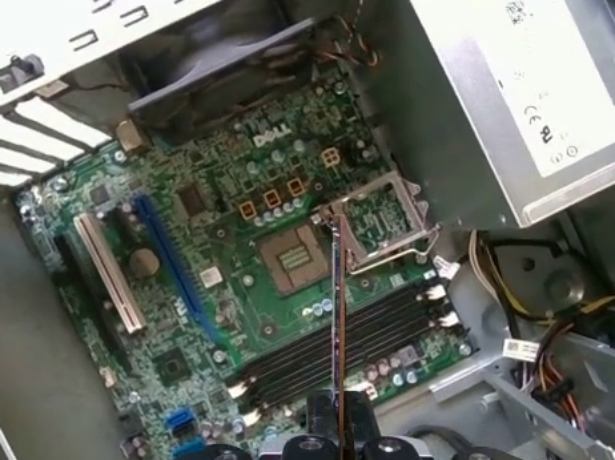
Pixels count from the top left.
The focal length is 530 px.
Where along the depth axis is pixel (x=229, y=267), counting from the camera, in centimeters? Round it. 36 cm.
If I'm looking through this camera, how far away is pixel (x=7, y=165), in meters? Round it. 0.32 m.
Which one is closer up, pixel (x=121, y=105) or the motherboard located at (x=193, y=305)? Pixel (x=121, y=105).
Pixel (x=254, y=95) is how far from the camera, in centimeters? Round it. 30 cm.
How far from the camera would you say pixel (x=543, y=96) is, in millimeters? 229 mm.
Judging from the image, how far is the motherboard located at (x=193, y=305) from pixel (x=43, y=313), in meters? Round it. 0.10 m.
